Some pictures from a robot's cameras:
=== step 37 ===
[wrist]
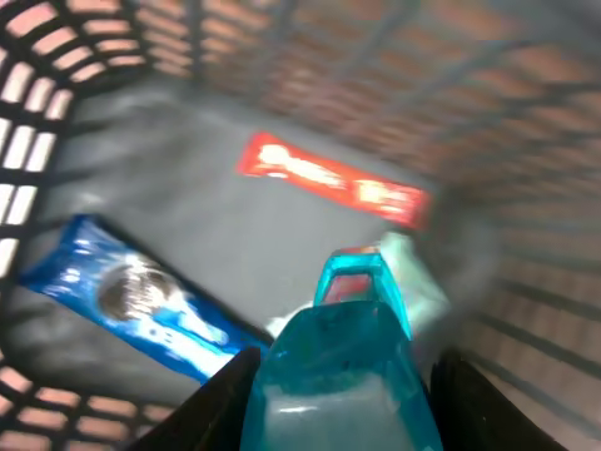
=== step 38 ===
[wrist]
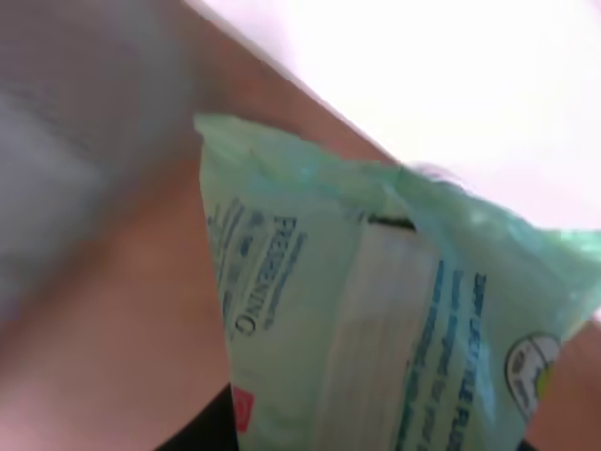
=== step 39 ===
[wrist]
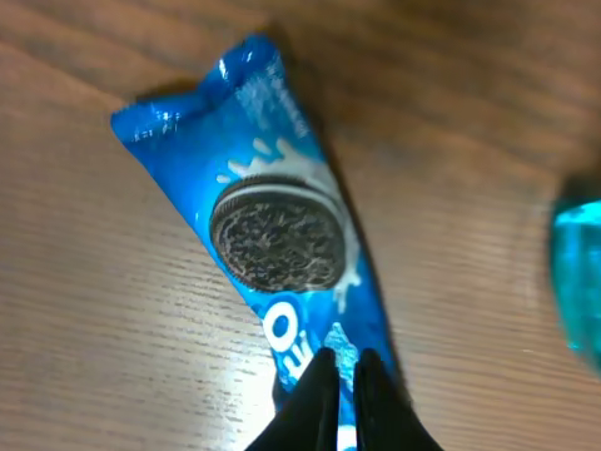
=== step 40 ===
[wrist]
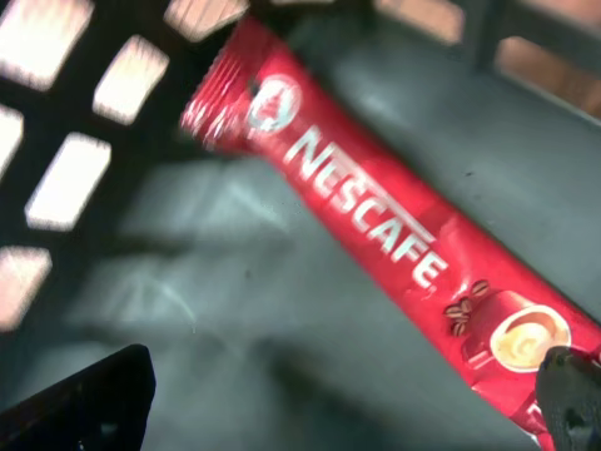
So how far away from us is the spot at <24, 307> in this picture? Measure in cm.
It's 12.8 cm away.

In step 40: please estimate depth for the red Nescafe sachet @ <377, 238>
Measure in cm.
Looks like 10.0 cm.

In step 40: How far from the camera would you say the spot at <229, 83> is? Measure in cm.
The spot at <229, 83> sits about 11.3 cm away.

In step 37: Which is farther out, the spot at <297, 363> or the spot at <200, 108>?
That would be the spot at <200, 108>.

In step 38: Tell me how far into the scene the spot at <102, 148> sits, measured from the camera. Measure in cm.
It's 50.0 cm away.

